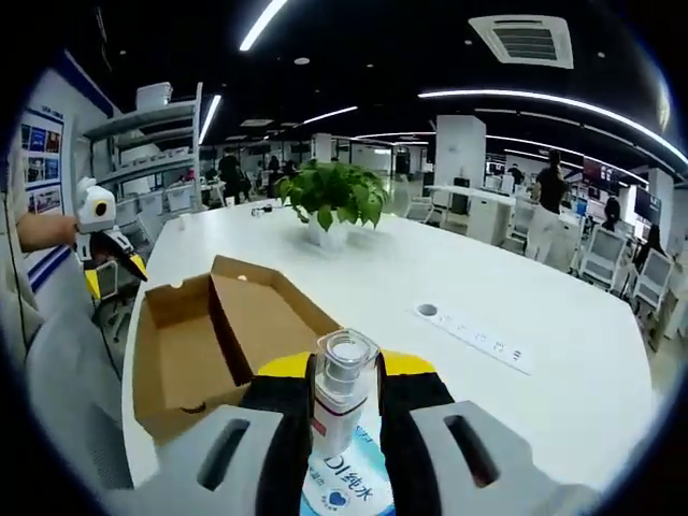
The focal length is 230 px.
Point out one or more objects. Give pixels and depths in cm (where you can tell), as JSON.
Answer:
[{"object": "tabletop", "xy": [559, 323]}, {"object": "bottle", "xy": [341, 392], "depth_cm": 10.2}, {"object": "wipes pack", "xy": [346, 484]}]

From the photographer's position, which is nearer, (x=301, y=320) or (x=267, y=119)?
(x=301, y=320)

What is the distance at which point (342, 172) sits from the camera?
63.9 centimetres

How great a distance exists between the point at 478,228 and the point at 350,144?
13.263 feet

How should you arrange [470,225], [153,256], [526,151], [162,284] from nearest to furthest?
[162,284] < [153,256] < [470,225] < [526,151]

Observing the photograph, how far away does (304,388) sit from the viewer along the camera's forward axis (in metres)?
0.073

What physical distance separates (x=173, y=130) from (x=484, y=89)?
16.021 feet

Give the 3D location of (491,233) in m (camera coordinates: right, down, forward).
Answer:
(1.924, -0.264, 2.531)

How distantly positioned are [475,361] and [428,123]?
6220 millimetres

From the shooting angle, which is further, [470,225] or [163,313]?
[470,225]

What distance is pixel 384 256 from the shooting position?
0.697m

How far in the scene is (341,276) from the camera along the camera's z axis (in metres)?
0.578

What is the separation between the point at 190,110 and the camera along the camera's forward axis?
159.9cm

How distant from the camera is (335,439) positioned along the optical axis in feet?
0.372

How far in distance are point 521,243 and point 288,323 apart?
2942mm

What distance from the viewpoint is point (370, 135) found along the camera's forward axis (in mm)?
5329

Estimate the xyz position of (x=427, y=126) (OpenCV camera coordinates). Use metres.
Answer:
(2.152, -3.358, 5.010)

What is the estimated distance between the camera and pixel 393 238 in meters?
0.857
